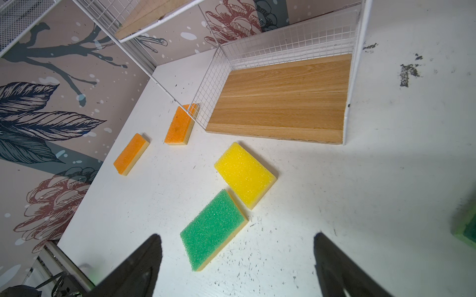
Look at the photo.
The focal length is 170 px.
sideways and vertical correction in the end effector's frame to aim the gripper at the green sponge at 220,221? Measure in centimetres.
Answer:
2.6 to the left, 15.1 down
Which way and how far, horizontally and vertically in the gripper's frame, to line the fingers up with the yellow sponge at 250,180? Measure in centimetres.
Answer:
2.6 to the right, 9.7 down
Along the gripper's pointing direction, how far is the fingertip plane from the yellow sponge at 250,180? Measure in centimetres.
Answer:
17.9
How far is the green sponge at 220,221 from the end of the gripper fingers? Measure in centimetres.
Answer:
20.8
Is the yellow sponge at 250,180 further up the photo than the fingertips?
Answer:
yes
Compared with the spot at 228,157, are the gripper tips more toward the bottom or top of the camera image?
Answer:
bottom
